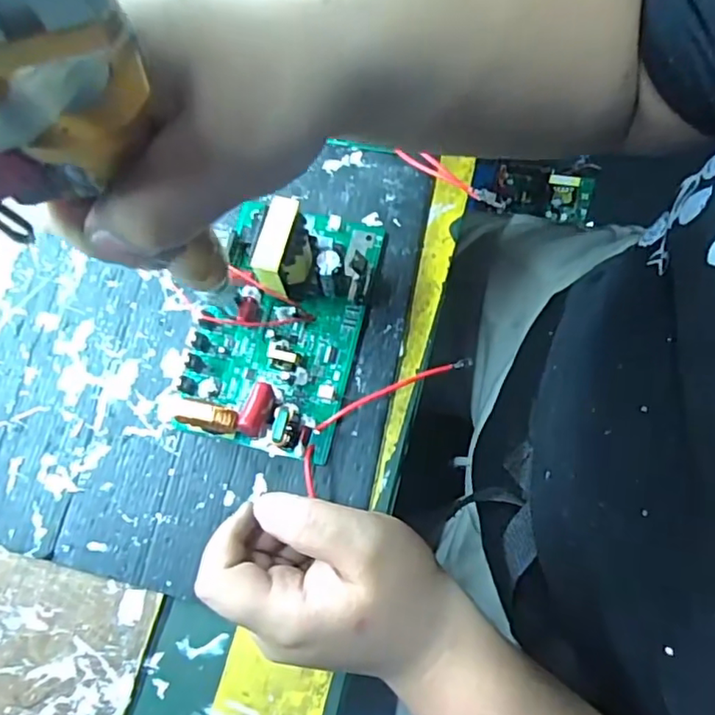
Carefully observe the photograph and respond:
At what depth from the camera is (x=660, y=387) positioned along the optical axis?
275 millimetres

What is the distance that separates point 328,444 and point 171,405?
0.096 metres

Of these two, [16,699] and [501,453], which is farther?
[501,453]

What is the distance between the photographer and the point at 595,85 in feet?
0.897

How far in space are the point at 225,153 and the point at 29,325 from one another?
0.868ft

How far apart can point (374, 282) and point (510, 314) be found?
17.2cm

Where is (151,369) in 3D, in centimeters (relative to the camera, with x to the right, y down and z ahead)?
(-12.3, 0.7, 35.1)

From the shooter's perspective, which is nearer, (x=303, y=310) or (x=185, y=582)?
(x=185, y=582)

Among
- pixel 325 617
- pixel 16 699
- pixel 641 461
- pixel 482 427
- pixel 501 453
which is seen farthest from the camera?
pixel 482 427

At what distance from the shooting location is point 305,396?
0.341m

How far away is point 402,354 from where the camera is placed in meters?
0.351

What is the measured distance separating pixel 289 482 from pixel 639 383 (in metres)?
0.192

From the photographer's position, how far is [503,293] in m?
0.500

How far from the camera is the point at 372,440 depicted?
33.6 cm

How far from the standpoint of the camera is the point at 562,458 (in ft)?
1.082

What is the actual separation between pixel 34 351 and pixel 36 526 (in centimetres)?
10.4

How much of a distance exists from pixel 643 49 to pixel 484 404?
0.287 m

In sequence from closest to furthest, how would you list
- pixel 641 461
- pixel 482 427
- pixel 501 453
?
pixel 641 461 < pixel 501 453 < pixel 482 427

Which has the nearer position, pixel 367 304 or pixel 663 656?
pixel 663 656

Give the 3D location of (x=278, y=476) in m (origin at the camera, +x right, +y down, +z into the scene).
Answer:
(-0.045, 0.068, 0.333)

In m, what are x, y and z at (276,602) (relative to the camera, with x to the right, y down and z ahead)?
(-0.032, 0.098, 0.235)

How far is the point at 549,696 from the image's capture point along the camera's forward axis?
0.272 meters

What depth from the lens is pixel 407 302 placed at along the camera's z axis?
357mm
